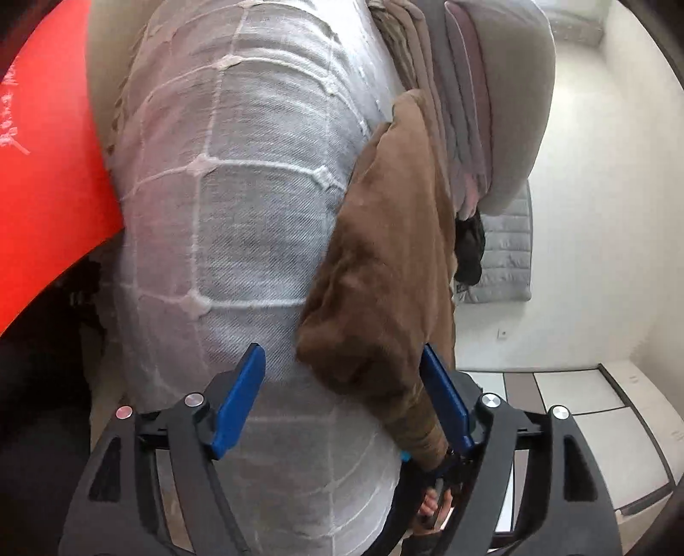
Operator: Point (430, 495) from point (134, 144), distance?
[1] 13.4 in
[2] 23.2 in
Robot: [2] 23.2 in
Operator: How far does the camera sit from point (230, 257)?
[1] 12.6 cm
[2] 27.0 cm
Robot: [1] 12.6 cm
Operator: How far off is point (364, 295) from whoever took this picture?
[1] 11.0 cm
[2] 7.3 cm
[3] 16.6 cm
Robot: [1] 11.0 cm
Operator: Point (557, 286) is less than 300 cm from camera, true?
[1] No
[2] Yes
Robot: [2] Yes
